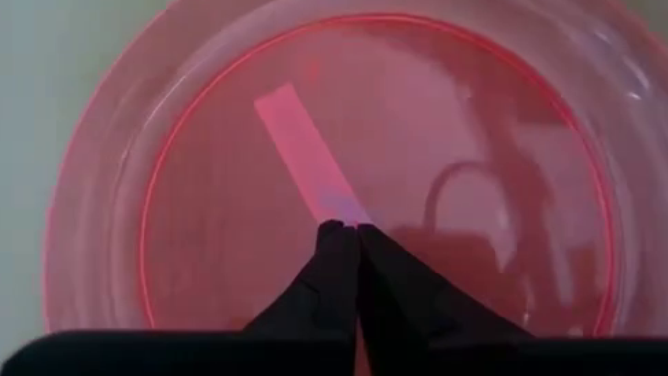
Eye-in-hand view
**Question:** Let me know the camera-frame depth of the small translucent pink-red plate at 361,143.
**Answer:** 0.118 m.

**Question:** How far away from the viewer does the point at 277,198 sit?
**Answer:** 0.120 m.

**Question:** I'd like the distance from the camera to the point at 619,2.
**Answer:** 0.105 m.

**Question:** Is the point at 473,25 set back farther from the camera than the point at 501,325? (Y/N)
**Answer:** Y.

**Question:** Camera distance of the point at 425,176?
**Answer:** 0.115 m.

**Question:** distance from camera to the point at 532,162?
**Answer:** 0.112 m.

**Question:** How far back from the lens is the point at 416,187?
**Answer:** 0.115 m.

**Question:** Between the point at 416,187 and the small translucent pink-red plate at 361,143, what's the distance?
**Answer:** 0.018 m.

